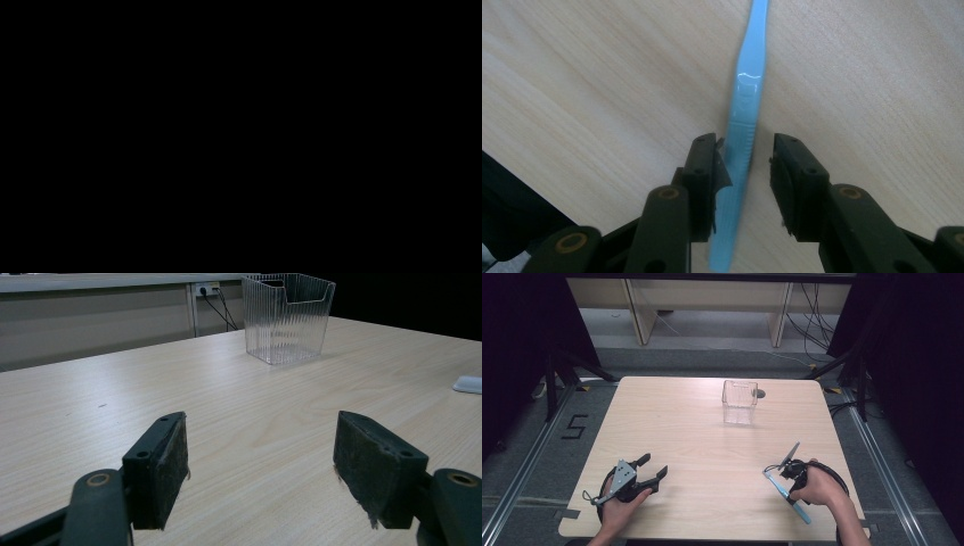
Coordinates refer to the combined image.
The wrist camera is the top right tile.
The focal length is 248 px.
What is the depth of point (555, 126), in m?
0.133
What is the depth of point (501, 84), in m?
0.129
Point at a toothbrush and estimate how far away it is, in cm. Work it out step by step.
Location: (746, 97)
Edges: (727, 134), (754, 138)
Apparent size = sqrt((754 - 727)^2 + (138 - 134)^2) = 27 px
Real size ≈ 1.3 cm
Distance = focal length * real size / apparent size = 248 * 1.3 / 27 = 11.9 cm
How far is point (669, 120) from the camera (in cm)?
12.6
